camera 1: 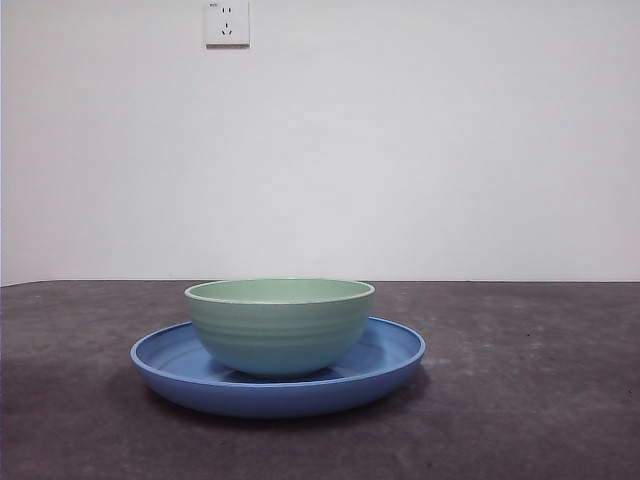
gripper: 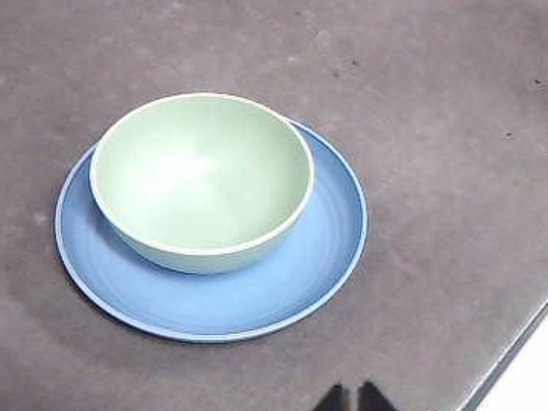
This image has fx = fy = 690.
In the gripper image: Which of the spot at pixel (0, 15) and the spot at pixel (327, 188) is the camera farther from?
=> The spot at pixel (0, 15).
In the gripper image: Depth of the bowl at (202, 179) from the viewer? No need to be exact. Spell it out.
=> Five hundred eight millimetres.
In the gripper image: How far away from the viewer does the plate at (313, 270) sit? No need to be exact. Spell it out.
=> Four hundred sixty-three millimetres.
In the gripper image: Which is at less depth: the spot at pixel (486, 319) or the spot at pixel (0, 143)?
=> The spot at pixel (486, 319).
